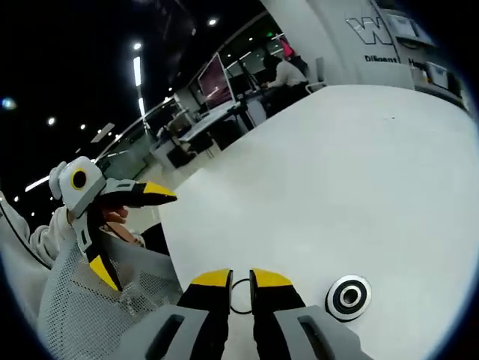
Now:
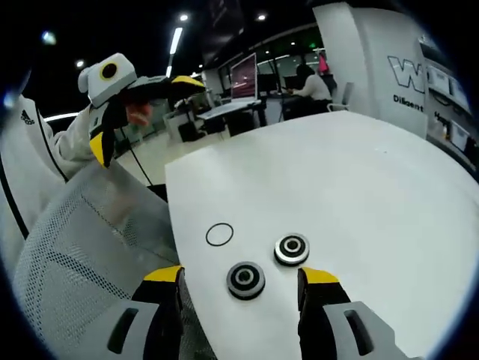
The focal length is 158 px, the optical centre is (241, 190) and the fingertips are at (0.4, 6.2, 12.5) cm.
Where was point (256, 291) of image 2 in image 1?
out of view
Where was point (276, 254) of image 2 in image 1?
[329, 309]
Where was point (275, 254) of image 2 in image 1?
[326, 308]
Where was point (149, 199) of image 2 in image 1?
[147, 260]
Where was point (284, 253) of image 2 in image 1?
[340, 309]
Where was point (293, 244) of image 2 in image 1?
[351, 295]
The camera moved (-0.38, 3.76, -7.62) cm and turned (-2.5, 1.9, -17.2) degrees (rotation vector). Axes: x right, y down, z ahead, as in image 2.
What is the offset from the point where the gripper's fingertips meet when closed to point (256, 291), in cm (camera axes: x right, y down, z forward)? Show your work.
In image 1: out of view, so can't triangulate
Depth by eye ~ 13.7 cm
Right of the camera ~ 1.5 cm
Down from the camera ~ 10.2 cm
Offset = (right, down, depth) - fingertips = (1.5, 10.2, 13.7) - (0.4, 6.2, 12.5) = (1.1, 4.0, 1.2) cm
Between the fingers? no
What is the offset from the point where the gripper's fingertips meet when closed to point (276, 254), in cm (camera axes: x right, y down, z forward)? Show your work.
In image 1: (329, 309)
Lens distortion: too large to triangulate
Depth by eye ~ 16.9 cm
Right of the camera ~ 4.0 cm
Down from the camera ~ 7.4 cm
Offset = (right, down, depth) - fingertips = (4.0, 7.4, 16.9) - (0.4, 6.2, 12.5) = (3.6, 1.2, 4.4) cm
Between the fingers? no
